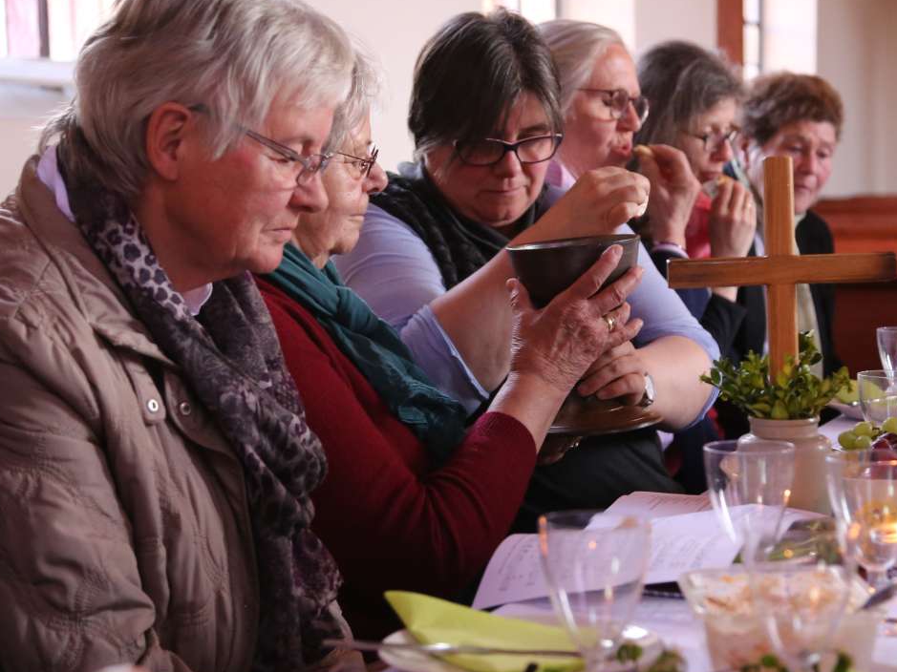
Camera distance of point (x=85, y=353)? Give it in cm. Number only.
195
Guess how far the patterned scarf seen at (x=245, y=419) is from the lens. Give it in cm. Number only.
206
What's the depth of point (x=38, y=585) in this frame? Give it in cm. Number only.
188
Distance of point (x=33, y=273) from the lens? Give it in cm. Number only.
197
Looking at this photo, what's the depth of point (x=120, y=432)? Give it in cm. Number only.
196
